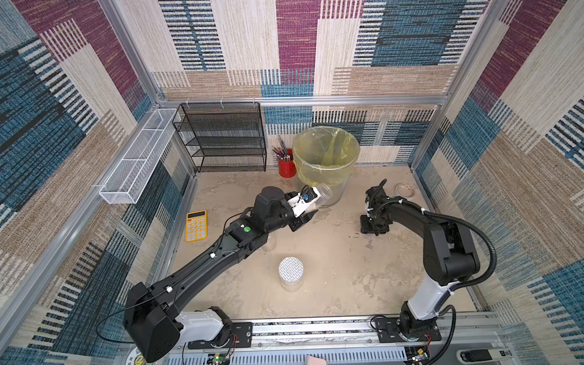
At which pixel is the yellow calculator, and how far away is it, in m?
(196, 222), 1.009 m
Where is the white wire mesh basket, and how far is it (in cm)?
(161, 124), 93.4 cm
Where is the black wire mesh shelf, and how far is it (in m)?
(218, 137), 1.123 m
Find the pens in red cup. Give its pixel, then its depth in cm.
(285, 156), 104.5 cm
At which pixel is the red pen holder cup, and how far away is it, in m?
(287, 170), 1.178 m
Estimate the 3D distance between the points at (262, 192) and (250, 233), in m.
0.101
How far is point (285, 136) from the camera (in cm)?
112.6
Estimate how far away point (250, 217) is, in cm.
57.6
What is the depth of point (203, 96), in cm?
95.0
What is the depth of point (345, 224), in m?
1.016
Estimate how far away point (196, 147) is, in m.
1.158
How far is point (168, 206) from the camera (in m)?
1.031
